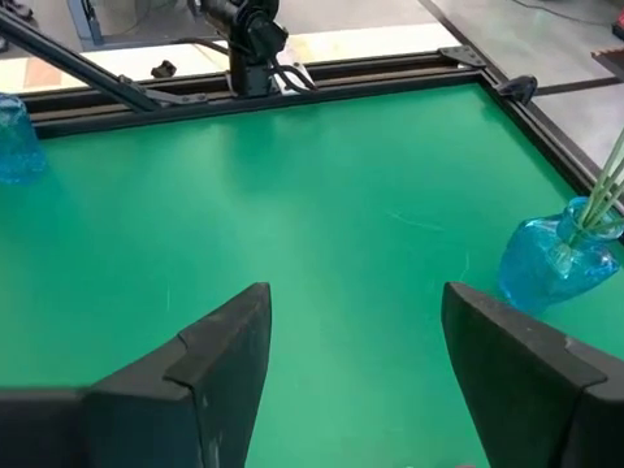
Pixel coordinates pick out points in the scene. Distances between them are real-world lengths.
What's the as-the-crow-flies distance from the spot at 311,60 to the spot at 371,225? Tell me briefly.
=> About 0.343 meters, straight-line.
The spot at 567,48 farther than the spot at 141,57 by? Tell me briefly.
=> Roughly 1.975 meters.
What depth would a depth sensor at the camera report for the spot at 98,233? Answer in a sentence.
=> The camera is 0.449 meters from the spot at 98,233.
